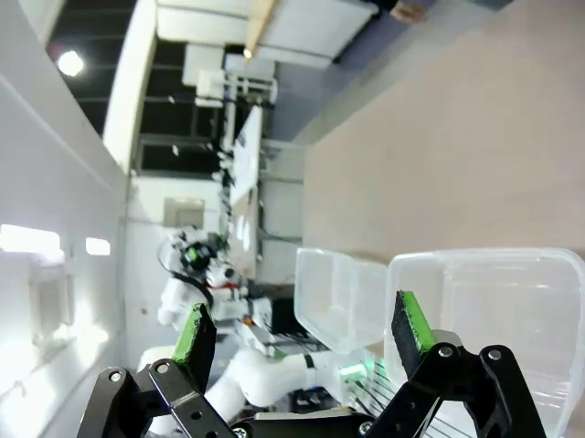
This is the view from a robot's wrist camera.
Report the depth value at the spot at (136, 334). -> ~4.51 meters
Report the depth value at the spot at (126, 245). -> ~4.43 meters
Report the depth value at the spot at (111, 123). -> ~3.91 meters
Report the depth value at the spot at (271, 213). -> ~3.25 meters
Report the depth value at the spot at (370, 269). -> ~0.74 meters
